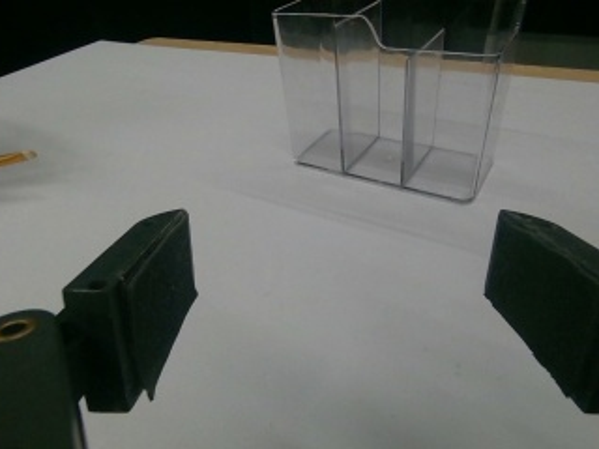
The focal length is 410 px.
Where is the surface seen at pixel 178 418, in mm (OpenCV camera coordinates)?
(-47, 75, 159)

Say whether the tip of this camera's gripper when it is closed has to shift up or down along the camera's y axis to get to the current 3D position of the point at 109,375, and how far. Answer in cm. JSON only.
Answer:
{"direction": "down", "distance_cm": 1.9}

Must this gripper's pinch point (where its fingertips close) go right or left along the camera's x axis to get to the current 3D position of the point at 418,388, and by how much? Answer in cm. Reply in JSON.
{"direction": "right", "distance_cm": 3.5}

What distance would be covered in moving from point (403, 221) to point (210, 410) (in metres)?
0.142

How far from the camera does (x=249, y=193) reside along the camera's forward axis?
274 millimetres

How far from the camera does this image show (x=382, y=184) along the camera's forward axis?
26.2 centimetres

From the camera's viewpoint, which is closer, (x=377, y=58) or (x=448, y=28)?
(x=377, y=58)

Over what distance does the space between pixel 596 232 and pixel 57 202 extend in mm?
338

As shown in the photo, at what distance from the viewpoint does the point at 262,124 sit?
0.356 metres

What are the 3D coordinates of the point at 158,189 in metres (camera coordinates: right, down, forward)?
(-0.100, -0.025, 0.291)

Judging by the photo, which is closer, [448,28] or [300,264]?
[300,264]

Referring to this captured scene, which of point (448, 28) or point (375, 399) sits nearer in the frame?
point (375, 399)

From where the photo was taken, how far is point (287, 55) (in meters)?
0.245

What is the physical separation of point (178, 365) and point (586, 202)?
235 millimetres

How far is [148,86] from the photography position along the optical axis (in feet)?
1.511

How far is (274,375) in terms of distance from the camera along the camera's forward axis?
6.62 inches

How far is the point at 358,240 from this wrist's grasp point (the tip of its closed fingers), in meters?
0.116

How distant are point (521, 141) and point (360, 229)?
15.0 centimetres

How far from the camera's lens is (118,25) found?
1.270 m

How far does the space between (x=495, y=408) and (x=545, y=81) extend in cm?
33.4

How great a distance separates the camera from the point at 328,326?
0.184 metres

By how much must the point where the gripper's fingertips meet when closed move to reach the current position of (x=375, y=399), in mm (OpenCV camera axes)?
(18, 61, 43)

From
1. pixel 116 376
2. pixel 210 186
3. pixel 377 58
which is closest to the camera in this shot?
pixel 116 376

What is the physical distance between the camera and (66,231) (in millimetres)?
264

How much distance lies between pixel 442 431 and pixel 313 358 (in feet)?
0.185

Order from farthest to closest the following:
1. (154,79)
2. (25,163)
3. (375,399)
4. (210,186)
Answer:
1. (154,79)
2. (25,163)
3. (210,186)
4. (375,399)

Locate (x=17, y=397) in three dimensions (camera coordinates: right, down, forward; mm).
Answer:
(-34, 21, 49)
